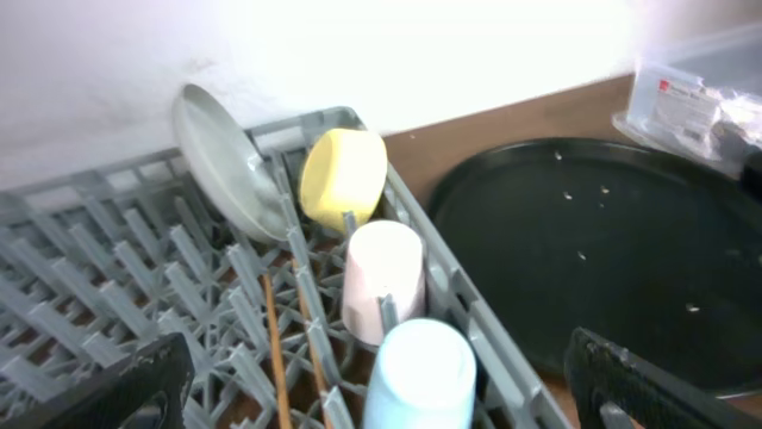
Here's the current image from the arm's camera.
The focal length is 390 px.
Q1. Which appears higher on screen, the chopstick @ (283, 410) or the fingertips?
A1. the fingertips

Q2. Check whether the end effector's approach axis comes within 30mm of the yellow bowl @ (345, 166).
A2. no

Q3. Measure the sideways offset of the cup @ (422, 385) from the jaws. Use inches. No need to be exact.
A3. 1in to the right

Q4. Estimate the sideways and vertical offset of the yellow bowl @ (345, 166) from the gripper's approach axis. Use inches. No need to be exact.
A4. 1in to the left, then 2in down

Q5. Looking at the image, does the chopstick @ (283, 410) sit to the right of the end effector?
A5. no

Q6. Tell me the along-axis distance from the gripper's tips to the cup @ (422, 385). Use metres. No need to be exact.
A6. about 0.08m

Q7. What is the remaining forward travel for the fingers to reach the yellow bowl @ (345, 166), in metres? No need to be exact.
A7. about 0.28m

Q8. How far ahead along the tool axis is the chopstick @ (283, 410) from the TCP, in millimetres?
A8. about 125mm

